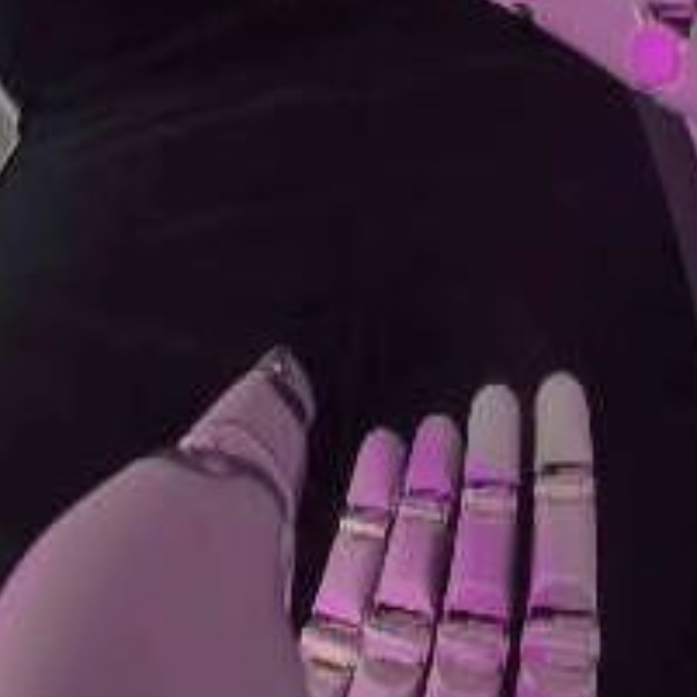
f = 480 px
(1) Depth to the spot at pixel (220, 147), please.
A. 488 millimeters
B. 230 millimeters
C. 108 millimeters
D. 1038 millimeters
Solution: D. 1038 millimeters
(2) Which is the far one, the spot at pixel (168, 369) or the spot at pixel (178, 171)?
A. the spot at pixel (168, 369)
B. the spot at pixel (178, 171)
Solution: B. the spot at pixel (178, 171)
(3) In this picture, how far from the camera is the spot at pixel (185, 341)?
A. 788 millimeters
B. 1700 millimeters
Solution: A. 788 millimeters
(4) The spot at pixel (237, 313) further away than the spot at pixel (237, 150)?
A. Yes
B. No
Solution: B. No
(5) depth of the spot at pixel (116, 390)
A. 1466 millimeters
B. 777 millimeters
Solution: B. 777 millimeters
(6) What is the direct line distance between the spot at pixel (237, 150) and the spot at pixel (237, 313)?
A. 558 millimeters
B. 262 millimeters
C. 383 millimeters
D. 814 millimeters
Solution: C. 383 millimeters
